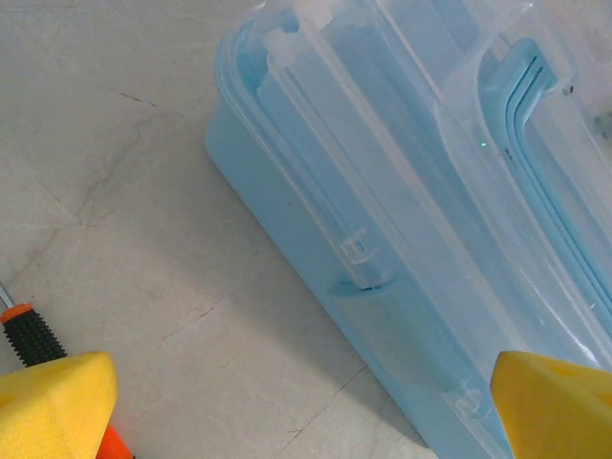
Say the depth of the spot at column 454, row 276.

Approx. 5.7in.

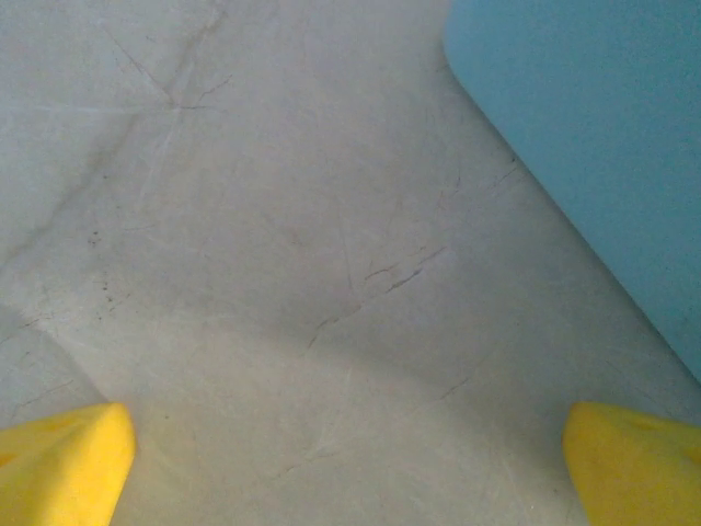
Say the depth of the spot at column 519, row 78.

Approx. 3.4in.

